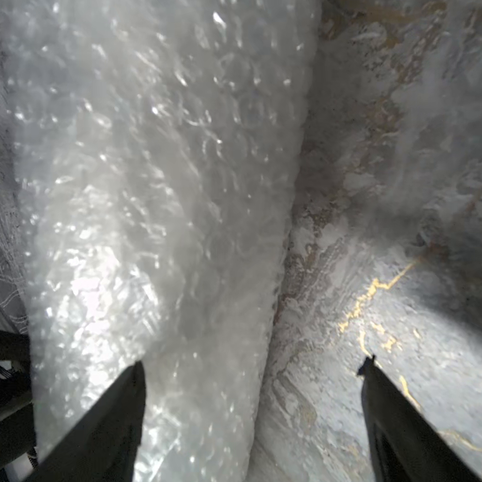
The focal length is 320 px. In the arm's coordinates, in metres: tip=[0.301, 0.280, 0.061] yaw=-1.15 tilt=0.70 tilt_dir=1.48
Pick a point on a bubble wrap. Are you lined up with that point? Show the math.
Bubble wrap: pixel (160, 38)
Where the gripper would land, going straight down: (331, 319)
Gap right in the image ≈ -0.022 m
Gap up in the image ≈ 0.093 m
Image right, in the arm's axes = (cos(yaw), sin(yaw)) = (cos(-1.15), sin(-1.15)) = (0.408, -0.913)
Image up, in the arm's axes = (-sin(yaw), cos(yaw)) = (0.913, 0.408)
Move = gap right × image right + gap up × image up = -0.022 × (0.408, -0.913) + 0.093 × (0.913, 0.408) = (0.076, 0.058) m
New position = tip + move = (0.301, 0.280) + (0.076, 0.058) = (0.377, 0.338) m
Distance to move = √(0.076² + 0.058²) = 0.096 m
Lined up (within 0.02 m)? 0.096 ≥ 0.02, so no
